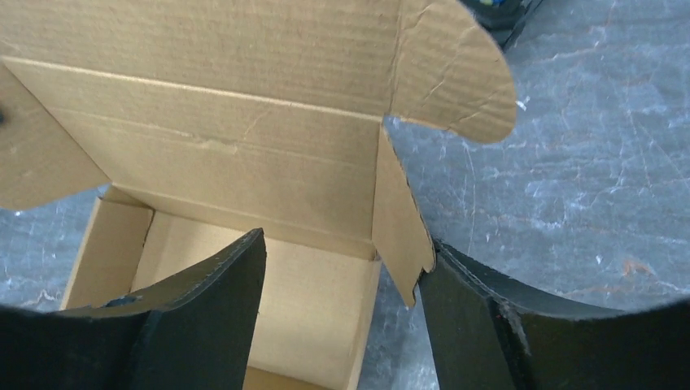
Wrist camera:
From the hand's current position, the box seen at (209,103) is to the left.
The approach-axis offset between the TCP and the box is 3.3 centimetres.
